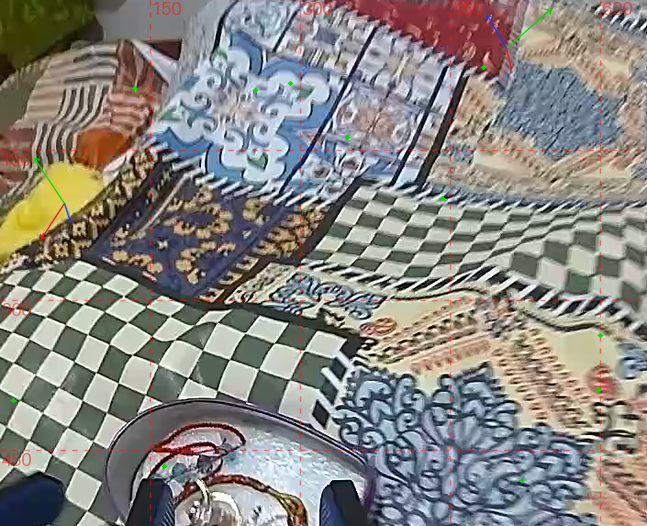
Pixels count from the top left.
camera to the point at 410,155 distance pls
Approximately 41.2 cm.
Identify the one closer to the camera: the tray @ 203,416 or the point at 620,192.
The tray @ 203,416.
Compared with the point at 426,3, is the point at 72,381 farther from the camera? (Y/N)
N.
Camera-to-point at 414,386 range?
Approximately 22.4 cm.
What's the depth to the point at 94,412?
Approximately 23.8 cm.
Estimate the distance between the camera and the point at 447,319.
Approximately 24.7 cm.
